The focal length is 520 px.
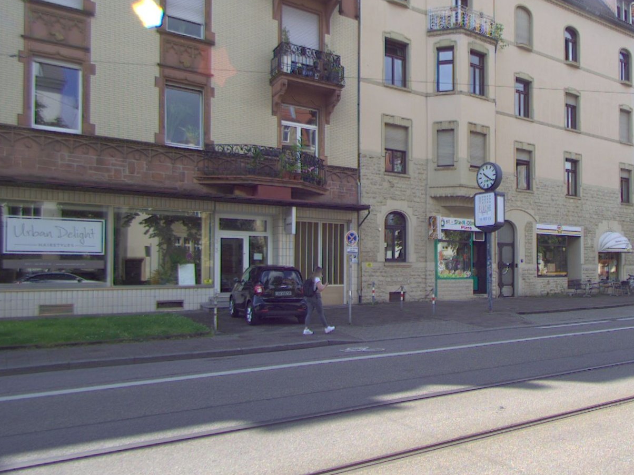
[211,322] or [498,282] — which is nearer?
[211,322]

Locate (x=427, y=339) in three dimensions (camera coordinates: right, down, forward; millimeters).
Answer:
(2504, 2212, 11477)

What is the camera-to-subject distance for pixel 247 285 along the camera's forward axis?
14.1m

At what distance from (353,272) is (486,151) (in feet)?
26.2

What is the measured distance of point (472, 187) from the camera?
2156 centimetres

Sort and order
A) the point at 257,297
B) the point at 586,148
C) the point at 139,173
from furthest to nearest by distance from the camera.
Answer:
the point at 586,148 → the point at 139,173 → the point at 257,297

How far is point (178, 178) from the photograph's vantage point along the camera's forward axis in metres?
17.5

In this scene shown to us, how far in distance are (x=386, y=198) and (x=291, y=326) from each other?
31.4ft

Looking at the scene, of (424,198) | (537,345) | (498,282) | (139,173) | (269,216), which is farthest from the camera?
(498,282)

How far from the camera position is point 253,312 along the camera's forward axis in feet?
45.5

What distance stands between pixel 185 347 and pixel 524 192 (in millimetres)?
19411

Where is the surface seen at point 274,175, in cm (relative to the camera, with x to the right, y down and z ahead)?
(-135, -198, 1784)

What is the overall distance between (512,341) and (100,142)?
1294 cm

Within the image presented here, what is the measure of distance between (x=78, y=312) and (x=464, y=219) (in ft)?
50.2

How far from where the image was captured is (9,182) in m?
15.5

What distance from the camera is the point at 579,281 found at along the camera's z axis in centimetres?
2623

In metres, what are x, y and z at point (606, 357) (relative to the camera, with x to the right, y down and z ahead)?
(4.75, 1.89, 7.87)

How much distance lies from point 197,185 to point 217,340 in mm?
7655

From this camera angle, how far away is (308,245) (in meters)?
19.6

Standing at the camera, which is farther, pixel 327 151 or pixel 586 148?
pixel 586 148

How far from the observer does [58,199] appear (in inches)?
640

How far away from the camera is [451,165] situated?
2135 centimetres

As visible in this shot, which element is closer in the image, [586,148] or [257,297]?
[257,297]
